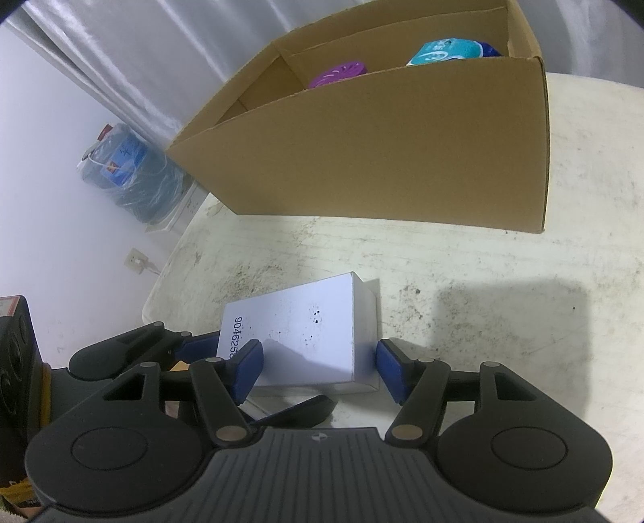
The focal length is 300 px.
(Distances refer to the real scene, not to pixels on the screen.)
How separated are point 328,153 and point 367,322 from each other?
0.343 feet

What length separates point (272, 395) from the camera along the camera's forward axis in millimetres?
167

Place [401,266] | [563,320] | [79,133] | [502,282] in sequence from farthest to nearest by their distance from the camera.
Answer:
[79,133] → [401,266] → [502,282] → [563,320]

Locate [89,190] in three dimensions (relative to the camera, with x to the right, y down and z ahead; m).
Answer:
(-0.860, -0.313, 0.876)

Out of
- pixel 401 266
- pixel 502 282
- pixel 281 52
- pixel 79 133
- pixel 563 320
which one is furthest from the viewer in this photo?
pixel 79 133

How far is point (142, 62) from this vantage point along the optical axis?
0.515m

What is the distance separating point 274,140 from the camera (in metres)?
0.184

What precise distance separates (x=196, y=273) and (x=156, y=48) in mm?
579

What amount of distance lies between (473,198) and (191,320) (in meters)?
0.267

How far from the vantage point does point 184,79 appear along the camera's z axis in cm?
54.8

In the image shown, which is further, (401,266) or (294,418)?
(401,266)

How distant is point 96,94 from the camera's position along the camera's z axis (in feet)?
2.216

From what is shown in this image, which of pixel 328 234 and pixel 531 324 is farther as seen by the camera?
pixel 328 234

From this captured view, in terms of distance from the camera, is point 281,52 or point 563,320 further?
point 281,52

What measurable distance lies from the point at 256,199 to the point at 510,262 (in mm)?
221

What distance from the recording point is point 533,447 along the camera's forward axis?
0.043 metres

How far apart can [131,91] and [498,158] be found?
36.94 inches

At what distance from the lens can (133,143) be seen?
0.852 meters

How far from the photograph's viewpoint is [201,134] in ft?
0.672

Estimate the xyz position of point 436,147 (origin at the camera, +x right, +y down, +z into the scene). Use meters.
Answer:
(0.061, -0.063, 0.132)

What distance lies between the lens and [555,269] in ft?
0.432

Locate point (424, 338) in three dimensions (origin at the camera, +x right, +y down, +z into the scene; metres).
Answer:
(0.062, 0.037, 0.158)

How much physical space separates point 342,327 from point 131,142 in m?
1.086
